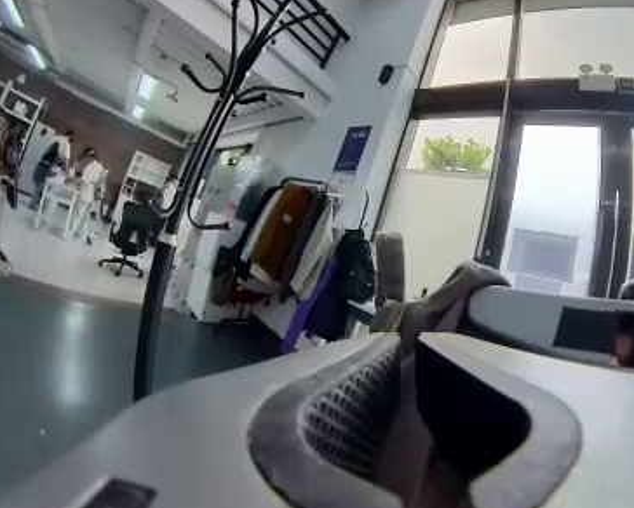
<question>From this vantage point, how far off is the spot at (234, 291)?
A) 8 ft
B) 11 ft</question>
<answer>A)</answer>
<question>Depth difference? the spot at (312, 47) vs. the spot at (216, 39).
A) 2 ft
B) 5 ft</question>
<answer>A)</answer>
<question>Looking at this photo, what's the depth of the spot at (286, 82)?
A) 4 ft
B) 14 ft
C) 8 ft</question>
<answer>C)</answer>
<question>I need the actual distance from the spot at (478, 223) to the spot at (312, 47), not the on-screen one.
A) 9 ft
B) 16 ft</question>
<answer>A)</answer>
